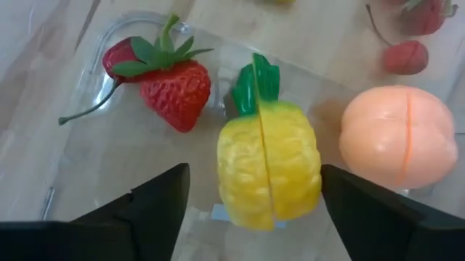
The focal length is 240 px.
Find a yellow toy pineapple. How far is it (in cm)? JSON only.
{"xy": [269, 155], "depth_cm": 9.3}
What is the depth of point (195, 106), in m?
0.11
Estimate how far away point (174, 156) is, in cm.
13.2
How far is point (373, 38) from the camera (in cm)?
15.2
